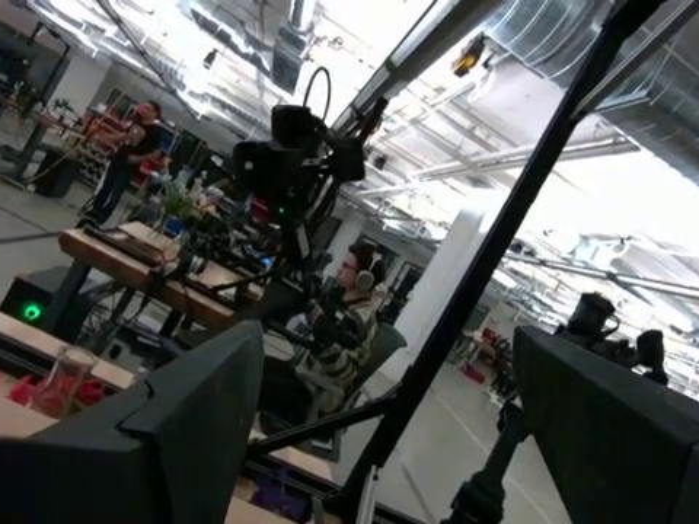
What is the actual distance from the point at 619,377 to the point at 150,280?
69.99 inches

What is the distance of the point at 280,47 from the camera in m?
4.470

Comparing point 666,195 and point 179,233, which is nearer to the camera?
point 179,233

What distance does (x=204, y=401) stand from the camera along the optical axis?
0.077 m

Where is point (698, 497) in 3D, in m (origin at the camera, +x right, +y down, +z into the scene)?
(0.046, 0.031, 0.061)

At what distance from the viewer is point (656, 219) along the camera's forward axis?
407.1cm

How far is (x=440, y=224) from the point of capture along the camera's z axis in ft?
17.451

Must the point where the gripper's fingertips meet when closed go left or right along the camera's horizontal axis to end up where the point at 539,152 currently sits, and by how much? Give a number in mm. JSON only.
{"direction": "right", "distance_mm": 302}

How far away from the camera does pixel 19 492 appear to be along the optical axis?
0.138 feet

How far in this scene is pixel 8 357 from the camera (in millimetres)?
714

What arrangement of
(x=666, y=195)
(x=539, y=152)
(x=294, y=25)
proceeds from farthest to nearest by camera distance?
(x=294, y=25)
(x=666, y=195)
(x=539, y=152)

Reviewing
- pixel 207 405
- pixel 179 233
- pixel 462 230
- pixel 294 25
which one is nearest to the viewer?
pixel 207 405

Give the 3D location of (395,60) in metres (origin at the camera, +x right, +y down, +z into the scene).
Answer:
(0.249, -1.094, 2.560)

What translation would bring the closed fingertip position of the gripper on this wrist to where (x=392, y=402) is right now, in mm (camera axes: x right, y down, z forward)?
(61, 213, 673)

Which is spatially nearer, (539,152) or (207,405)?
(207,405)

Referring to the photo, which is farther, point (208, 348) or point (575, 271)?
point (575, 271)

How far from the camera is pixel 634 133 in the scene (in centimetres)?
255.0

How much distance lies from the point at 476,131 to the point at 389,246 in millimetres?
1503

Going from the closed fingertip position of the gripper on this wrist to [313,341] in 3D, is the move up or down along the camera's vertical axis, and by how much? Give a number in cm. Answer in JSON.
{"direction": "down", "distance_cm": 29.9}

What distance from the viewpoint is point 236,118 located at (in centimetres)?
530.0

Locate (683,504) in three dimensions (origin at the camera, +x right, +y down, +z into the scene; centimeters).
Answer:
(4.5, 3.3, 6.3)

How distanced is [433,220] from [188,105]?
2993 mm

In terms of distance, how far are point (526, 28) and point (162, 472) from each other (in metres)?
2.571

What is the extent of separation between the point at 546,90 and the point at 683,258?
2323 millimetres

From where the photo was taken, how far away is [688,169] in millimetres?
2601

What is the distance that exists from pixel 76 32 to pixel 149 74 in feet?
2.647

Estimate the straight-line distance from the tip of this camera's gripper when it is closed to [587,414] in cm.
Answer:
4.2
